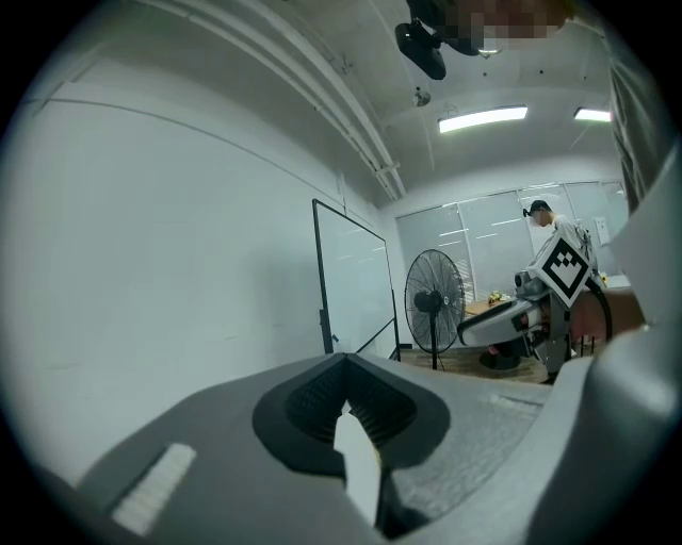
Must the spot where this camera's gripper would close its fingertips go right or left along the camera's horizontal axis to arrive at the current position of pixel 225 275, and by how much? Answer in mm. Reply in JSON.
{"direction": "left", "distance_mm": 538}

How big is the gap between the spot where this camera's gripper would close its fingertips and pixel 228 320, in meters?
0.740

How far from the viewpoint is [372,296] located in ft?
3.996

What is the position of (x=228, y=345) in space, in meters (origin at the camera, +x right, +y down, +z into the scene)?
(-0.501, 0.320, 0.594)

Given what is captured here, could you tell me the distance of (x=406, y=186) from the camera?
2.481 metres

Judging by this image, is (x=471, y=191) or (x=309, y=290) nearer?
(x=309, y=290)

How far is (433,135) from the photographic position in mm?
2037

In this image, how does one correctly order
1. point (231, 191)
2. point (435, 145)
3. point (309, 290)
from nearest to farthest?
point (231, 191) < point (309, 290) < point (435, 145)

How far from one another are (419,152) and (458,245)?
178.3 centimetres

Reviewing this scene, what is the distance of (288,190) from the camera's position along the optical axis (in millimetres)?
1048

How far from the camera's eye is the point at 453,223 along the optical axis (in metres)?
2.117

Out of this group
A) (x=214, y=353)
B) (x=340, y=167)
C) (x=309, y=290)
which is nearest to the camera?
(x=214, y=353)

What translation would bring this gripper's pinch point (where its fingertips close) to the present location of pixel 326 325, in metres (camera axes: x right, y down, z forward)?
(-0.076, 0.186, 0.612)

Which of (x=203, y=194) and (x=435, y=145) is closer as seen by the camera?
(x=203, y=194)

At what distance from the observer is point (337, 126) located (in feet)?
3.787

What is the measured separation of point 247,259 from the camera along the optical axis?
74.8cm

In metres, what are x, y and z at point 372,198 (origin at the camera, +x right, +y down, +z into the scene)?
(0.543, -1.321, 2.644)

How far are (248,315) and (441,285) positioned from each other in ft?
4.100

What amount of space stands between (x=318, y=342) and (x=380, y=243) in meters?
1.120

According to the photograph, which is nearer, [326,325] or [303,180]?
[326,325]

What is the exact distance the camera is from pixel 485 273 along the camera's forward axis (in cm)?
188.0

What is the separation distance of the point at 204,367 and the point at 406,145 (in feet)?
11.545

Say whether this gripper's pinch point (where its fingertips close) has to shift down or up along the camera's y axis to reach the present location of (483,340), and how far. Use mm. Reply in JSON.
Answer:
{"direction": "down", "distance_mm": 31}

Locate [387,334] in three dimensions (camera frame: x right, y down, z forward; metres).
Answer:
(0.634, 0.848, 2.098)

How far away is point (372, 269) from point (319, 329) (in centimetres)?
62.2

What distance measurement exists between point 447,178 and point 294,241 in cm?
265.8

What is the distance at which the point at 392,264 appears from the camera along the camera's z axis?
260.6cm
